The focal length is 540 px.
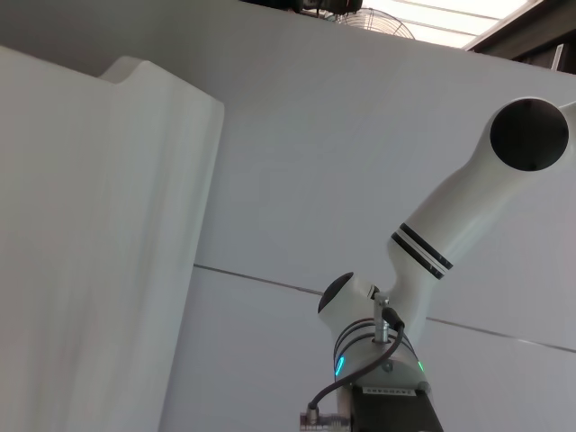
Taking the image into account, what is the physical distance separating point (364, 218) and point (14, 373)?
566 millimetres

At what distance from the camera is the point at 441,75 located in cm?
76.2

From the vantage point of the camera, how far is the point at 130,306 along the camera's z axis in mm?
487

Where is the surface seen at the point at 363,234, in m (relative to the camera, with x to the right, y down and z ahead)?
(0.100, 0.026, 0.796)

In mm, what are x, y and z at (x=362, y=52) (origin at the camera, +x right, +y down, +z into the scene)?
(93, -226, 755)

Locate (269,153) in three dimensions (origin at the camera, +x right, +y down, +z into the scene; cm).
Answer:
(-3.6, -9.0, 77.7)

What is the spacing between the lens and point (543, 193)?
2.586 ft

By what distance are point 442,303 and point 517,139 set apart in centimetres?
42.0

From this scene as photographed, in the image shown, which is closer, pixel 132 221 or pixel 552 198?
pixel 132 221

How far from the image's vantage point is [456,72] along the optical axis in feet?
2.499

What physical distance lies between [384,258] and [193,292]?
0.287 m

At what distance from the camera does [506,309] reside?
0.808 metres

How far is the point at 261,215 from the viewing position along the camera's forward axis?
31.16 inches

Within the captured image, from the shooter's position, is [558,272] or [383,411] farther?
[558,272]

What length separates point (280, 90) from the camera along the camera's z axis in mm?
762

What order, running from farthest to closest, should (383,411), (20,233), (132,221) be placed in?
1. (132,221)
2. (383,411)
3. (20,233)

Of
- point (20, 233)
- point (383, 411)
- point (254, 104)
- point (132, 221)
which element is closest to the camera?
point (20, 233)

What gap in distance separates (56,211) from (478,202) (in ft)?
1.047

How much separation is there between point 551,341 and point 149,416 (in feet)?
1.908

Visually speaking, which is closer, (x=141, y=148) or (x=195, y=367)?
(x=141, y=148)

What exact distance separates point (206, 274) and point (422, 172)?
0.347m

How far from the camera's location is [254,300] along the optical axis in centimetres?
81.1

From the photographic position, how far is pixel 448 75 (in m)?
0.762
